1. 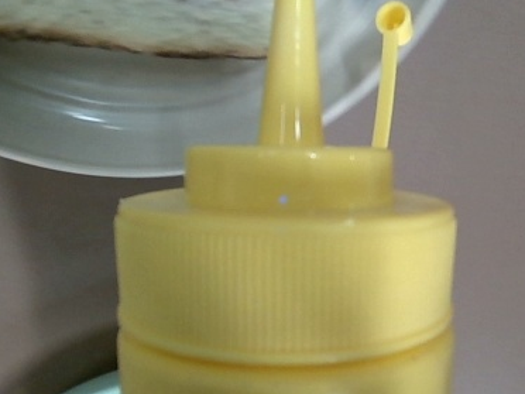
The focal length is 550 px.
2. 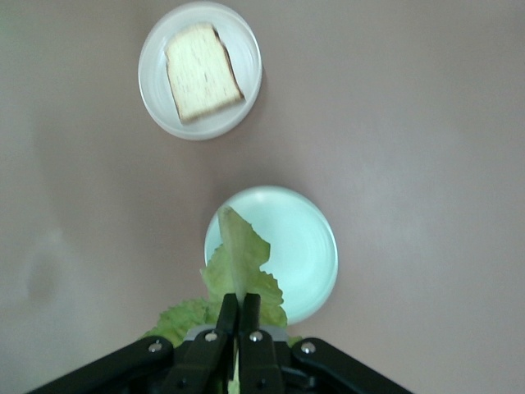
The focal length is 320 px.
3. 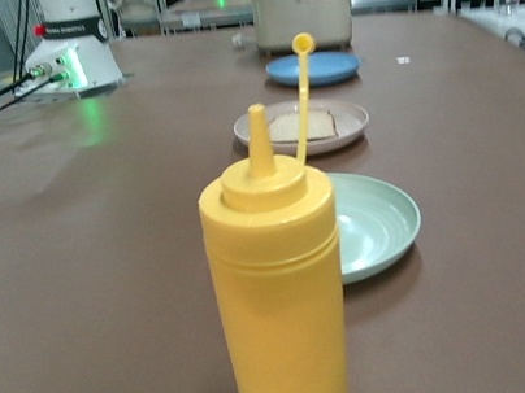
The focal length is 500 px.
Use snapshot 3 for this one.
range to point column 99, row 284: 470 millimeters
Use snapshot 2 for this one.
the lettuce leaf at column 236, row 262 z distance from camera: 160 millimeters
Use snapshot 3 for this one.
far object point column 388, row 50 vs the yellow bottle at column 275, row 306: Point column 388, row 50
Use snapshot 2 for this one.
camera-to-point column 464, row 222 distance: 435 millimeters
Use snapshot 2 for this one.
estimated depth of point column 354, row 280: 468 millimeters
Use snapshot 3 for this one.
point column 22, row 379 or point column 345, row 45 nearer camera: Point column 22, row 379
